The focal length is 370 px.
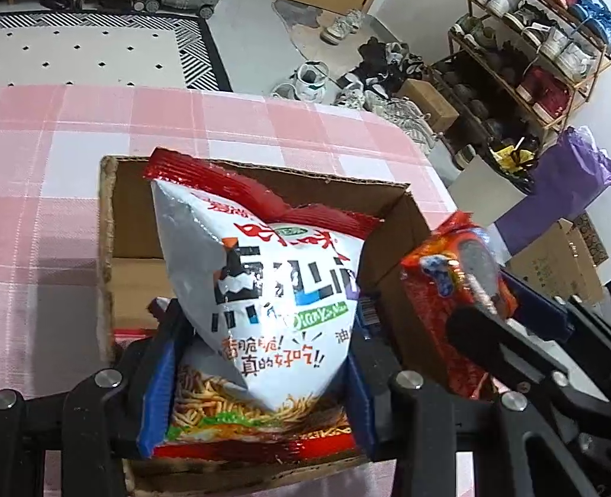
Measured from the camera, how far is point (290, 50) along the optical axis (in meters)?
1.903

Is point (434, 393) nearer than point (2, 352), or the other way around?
point (434, 393)

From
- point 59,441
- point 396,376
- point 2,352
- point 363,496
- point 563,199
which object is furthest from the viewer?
point 563,199

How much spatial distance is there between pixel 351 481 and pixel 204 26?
2032 mm

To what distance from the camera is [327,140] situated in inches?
19.70

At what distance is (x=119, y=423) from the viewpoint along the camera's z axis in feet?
0.213

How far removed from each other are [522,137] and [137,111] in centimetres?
175.6

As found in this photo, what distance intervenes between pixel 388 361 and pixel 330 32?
8.498 ft

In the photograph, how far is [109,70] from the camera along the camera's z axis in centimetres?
118.4

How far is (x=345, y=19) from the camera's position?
7.949 feet

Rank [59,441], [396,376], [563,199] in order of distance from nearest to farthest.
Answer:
[59,441], [396,376], [563,199]

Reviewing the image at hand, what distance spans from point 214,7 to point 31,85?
1.870m

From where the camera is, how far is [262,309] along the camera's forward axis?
8.9cm

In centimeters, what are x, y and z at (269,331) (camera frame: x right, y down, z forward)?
(-0.9, 2.1, 8.9)

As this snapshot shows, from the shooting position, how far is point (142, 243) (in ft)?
0.855

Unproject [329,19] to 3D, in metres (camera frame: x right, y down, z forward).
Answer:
(0.246, -1.851, 2.562)

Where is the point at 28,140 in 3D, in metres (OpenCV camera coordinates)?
(-0.286, -0.108, 0.286)

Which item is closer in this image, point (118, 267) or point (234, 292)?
point (234, 292)

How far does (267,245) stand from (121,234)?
7.53 inches

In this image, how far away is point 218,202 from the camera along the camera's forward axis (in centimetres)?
10.3

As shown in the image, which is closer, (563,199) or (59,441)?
(59,441)

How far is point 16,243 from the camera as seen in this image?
23.8 cm
